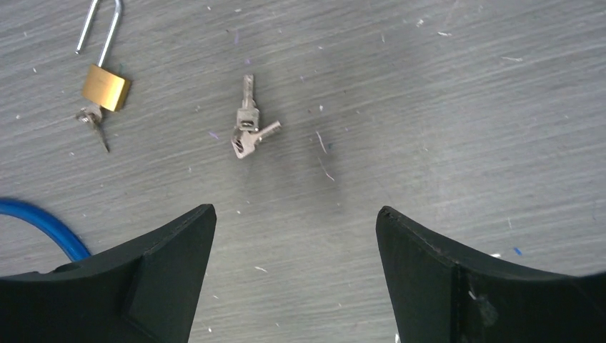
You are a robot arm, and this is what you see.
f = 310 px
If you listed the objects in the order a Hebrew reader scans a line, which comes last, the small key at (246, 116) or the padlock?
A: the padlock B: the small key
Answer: A
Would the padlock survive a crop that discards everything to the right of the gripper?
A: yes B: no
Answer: A
